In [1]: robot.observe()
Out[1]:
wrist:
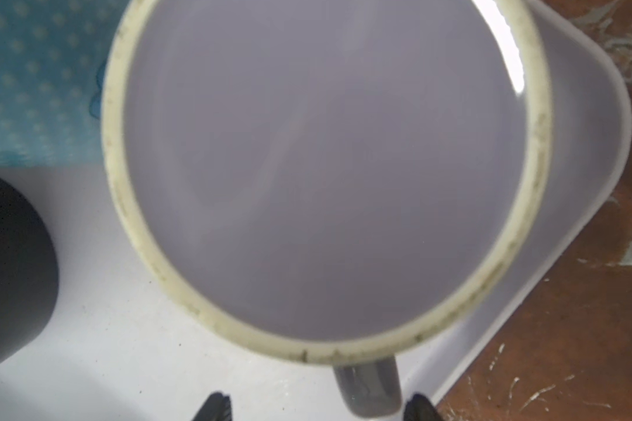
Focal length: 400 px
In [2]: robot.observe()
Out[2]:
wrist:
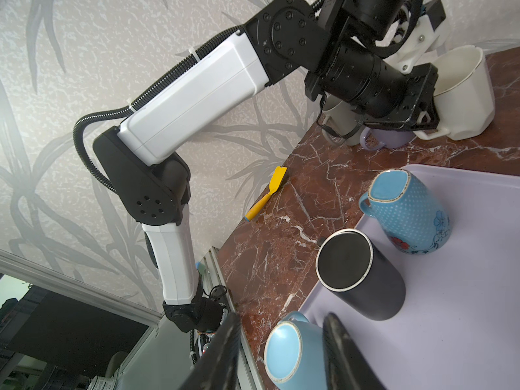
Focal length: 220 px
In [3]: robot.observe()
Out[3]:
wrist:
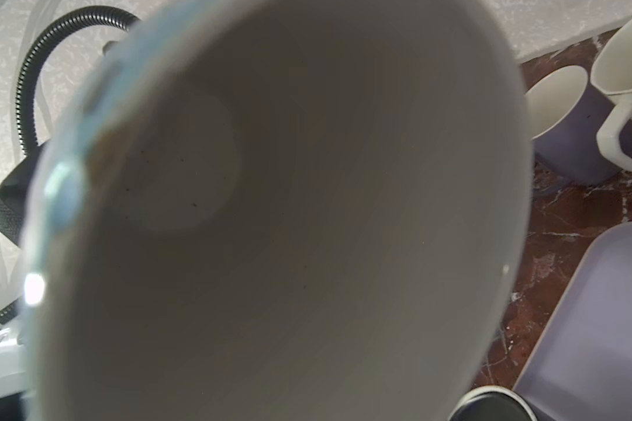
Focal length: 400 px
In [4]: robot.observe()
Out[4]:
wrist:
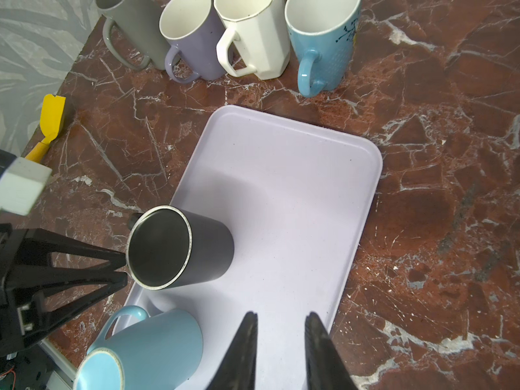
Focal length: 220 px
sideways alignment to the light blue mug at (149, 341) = Left: 13.1 cm.
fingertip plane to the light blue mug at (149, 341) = 8.0 cm.
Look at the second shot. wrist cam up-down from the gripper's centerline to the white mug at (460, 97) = Up: 6.5 cm.
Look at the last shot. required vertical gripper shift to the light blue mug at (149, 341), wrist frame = Down: 14.1 cm.
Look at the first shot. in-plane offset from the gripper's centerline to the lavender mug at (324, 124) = Right: 0.3 cm / up: 6.6 cm.
